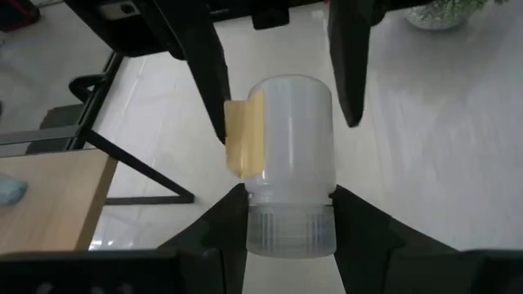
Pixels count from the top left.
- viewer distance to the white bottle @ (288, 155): 82 mm
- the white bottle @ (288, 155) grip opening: 37 mm
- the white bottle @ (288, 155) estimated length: 57 mm
